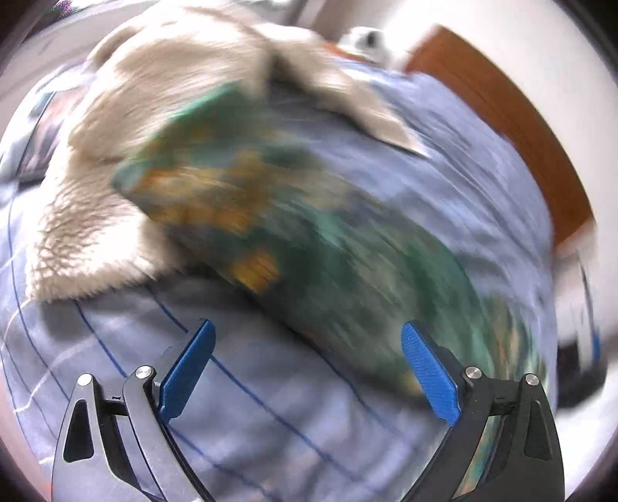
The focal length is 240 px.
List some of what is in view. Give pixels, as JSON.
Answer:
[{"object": "cream fleece blanket", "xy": [97, 216]}]

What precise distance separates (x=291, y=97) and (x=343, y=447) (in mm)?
401

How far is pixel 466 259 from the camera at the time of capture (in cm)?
29.8

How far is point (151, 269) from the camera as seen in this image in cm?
11.5

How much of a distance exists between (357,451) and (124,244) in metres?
0.206

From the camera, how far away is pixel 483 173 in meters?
0.723

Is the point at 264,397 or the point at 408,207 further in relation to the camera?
the point at 408,207

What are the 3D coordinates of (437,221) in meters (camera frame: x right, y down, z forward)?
(0.185, -0.049, 0.298)

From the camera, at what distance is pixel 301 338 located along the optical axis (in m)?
0.151

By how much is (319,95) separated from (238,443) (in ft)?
1.219

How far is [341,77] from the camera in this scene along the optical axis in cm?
27.0

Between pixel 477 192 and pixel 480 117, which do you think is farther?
pixel 480 117

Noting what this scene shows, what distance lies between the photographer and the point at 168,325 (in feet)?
0.386

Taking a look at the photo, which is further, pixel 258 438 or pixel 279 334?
pixel 279 334

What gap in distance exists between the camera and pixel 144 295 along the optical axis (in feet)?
0.398

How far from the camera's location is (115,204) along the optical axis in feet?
0.364

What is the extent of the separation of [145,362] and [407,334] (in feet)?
0.460

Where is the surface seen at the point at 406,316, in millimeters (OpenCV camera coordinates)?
(70, 42, 154)
